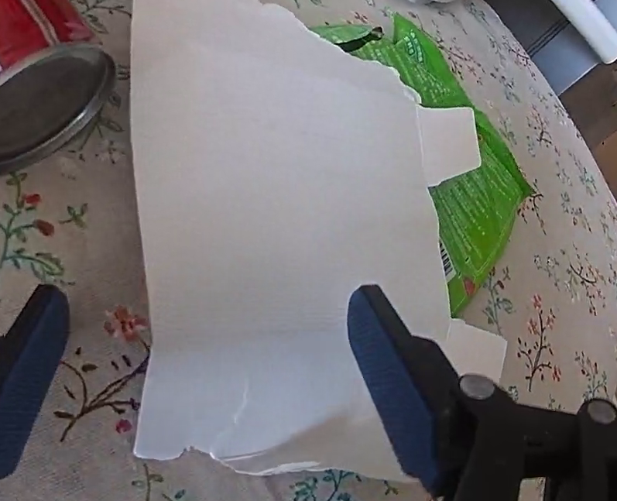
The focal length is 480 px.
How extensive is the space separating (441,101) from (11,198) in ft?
0.696

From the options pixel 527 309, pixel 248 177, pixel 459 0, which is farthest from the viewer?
pixel 459 0

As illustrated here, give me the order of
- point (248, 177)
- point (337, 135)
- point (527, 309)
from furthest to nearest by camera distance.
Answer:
point (527, 309) → point (337, 135) → point (248, 177)

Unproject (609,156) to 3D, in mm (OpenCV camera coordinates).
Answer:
(794, -197, 1038)

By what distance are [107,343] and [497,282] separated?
194 millimetres

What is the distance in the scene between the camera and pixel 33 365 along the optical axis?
8.3cm

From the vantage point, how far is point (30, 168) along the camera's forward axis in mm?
122

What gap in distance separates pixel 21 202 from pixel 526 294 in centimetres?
25.0

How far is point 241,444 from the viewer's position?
0.132 meters

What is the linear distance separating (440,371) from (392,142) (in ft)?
0.378

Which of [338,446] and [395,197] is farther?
[395,197]

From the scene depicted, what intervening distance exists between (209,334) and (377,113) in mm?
111

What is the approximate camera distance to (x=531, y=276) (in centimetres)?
26.3

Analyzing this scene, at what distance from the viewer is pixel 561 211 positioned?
329mm

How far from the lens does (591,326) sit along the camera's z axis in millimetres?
294

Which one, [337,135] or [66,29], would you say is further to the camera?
[337,135]

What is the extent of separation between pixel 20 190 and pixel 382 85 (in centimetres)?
14.6

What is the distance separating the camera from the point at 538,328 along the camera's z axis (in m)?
0.248

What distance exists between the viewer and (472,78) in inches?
12.79

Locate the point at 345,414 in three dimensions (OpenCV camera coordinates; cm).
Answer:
(1.4, 5.6, 15.7)

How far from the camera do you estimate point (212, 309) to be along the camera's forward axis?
0.408ft

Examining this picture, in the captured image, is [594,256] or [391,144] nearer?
[391,144]

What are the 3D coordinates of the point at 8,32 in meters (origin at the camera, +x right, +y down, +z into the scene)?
(-0.065, -0.047, 0.081)
